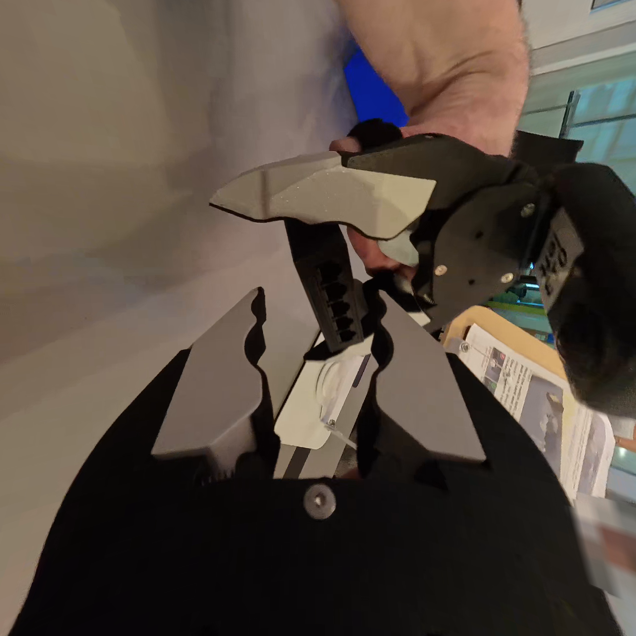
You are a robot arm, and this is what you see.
### Order the point at (378,474) and the wooden board at (490,321) by distance to the camera: which is closest?
point at (378,474)

### Is it more than 0.1 m from the camera to the point at (358,328)? True or false?
True

### The point at (107,245) and the point at (465,122): which is further from the camera?
point at (107,245)

